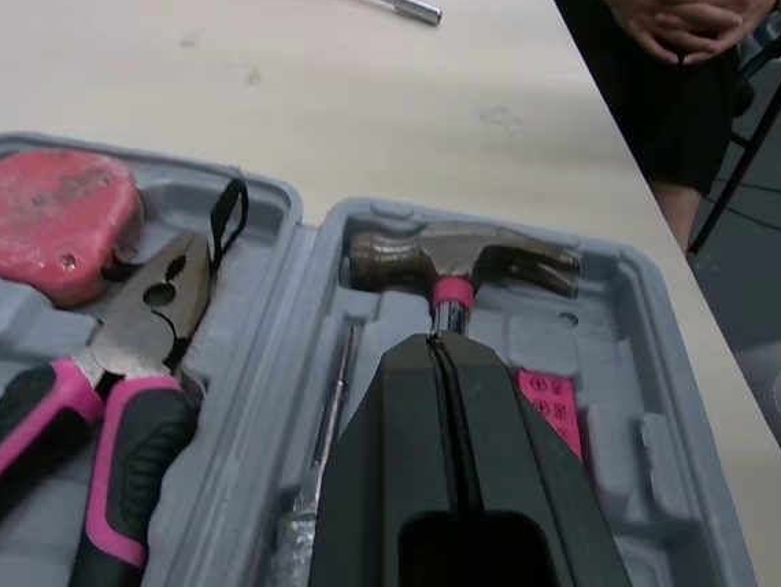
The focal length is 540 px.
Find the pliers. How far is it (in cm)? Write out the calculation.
Position in the image: (45, 414)
Opposite edges: (6, 389), (180, 451)
Apparent span = √((180 − 6)² + (451 − 389)²) = 185 px
Actual span ≈ 4.7 cm
Depth = focal length × actual span ÷ apparent span = 540 × 4.7 ÷ 185 = 13.7 cm
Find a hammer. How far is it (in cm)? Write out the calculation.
Position in the image: (444, 259)
Opposite edges: (352, 278), (566, 278)
Apparent span = 566 − 352 = 214 px
Actual span ≈ 7.5 cm
Depth = focal length × actual span ÷ apparent span = 540 × 7.5 ÷ 214 = 18.9 cm
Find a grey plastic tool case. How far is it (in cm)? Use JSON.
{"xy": [262, 350], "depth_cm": 15.3}
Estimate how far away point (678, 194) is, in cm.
81.5
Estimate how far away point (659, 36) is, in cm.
73.2
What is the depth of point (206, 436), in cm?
13.3
